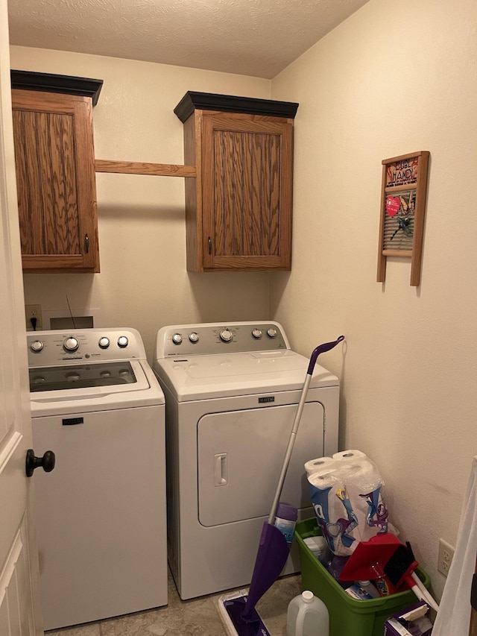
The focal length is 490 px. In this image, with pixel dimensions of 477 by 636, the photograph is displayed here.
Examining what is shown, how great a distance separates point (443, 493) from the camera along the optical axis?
1.65 m

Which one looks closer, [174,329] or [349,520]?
[349,520]

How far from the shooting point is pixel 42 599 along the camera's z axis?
71.4 inches

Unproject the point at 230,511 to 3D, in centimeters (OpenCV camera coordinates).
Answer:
(-3, 80, 201)

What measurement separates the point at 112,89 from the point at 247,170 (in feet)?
2.67

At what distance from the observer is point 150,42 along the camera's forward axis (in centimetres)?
228

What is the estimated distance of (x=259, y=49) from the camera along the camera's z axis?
236cm

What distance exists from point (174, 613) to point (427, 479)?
114cm

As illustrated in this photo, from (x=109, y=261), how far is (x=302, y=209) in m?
1.06

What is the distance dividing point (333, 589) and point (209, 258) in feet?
5.09

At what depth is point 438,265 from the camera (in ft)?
5.31

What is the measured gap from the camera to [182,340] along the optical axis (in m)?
2.49

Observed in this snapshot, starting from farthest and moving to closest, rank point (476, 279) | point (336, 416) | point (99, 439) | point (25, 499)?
point (336, 416) → point (99, 439) → point (476, 279) → point (25, 499)

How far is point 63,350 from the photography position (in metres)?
2.26

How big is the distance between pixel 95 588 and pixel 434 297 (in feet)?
5.47

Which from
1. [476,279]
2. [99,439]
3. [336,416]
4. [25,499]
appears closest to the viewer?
[25,499]

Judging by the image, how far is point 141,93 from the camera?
2.55m

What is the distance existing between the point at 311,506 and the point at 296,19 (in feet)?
6.88

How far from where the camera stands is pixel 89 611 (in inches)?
74.3

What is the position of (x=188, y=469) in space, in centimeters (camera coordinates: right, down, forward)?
(-20, 60, 192)

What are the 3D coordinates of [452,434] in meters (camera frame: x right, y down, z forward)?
(0.70, 0.38, 1.60)

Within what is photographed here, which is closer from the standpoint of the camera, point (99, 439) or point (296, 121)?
point (99, 439)

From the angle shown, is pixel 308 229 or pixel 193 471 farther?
pixel 308 229
